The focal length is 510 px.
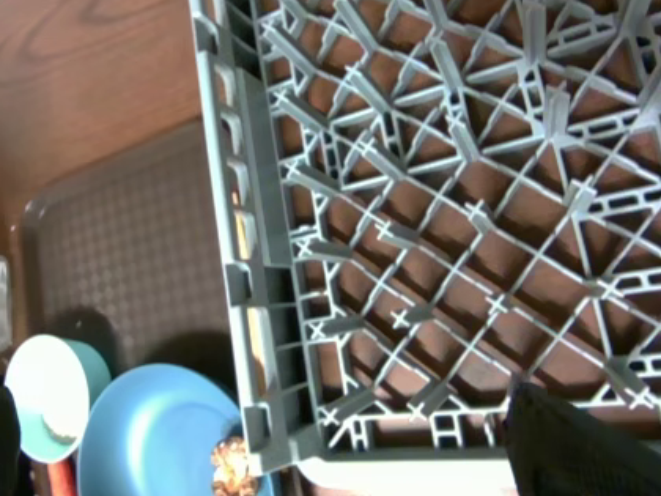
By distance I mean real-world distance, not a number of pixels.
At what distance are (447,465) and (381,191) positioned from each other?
19.8cm

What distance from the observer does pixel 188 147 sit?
18.96 inches

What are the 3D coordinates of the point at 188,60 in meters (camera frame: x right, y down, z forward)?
(-0.143, -0.188, 0.495)

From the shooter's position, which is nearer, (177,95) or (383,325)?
(383,325)

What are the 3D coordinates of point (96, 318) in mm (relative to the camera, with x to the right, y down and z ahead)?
(-244, 74, 508)

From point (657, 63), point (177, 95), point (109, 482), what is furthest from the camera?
point (177, 95)

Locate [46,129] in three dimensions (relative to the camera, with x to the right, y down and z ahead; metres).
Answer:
(-0.336, -0.140, 0.565)

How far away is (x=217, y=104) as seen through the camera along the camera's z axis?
363 mm

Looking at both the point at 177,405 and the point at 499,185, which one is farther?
the point at 177,405

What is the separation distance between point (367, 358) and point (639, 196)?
0.209 metres

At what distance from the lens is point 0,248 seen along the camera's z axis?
577 millimetres

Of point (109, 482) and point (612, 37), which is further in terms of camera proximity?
point (109, 482)

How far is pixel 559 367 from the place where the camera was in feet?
1.158

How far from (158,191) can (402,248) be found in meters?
0.260

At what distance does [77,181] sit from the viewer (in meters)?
0.535

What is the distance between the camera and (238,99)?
39.7 centimetres

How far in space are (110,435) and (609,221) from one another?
436mm

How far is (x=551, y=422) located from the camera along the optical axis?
8.5 cm

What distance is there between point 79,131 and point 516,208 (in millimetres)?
457

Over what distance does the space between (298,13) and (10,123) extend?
1.344 ft

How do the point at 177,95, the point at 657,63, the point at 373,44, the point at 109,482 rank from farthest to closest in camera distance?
the point at 177,95
the point at 109,482
the point at 373,44
the point at 657,63

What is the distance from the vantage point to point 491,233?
1.224ft

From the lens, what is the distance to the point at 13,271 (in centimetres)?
56.3
